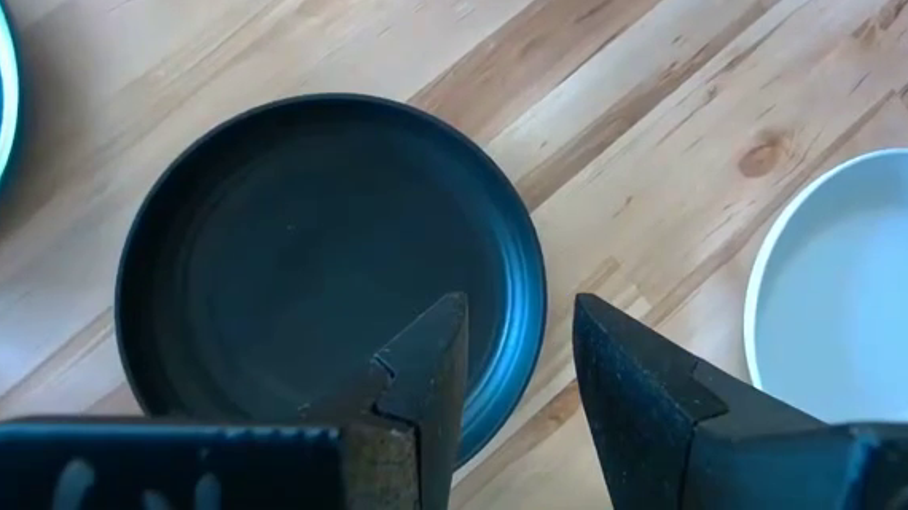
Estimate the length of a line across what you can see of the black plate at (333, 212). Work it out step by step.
Physical size ≈ 19.3 cm
Edge pixels: (131, 235), (543, 300)
Size in the image = √((543 − 131)² + (300 − 235)²) = 417 px
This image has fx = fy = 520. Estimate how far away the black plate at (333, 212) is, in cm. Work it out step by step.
Distance from the camera = focal length × physical size / size in the image = 520 × 19.3 / 417 = 24.1 cm
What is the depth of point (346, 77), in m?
0.266
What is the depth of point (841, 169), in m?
0.287
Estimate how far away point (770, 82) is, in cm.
30.8
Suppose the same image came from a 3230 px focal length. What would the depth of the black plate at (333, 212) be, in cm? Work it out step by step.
Distance from the camera = focal length × physical size / size in the image = 3230 × 19.3 / 417 = 149.5 cm
